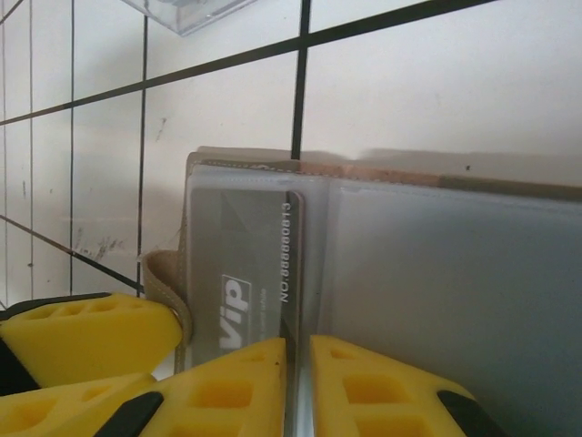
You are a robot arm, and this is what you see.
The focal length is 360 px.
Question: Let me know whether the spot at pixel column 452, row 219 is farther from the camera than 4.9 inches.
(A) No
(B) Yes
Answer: (A) No

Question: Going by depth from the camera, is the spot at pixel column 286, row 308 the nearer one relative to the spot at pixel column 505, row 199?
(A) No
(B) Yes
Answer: (A) No

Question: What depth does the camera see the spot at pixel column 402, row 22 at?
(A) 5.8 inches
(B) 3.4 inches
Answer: (B) 3.4 inches

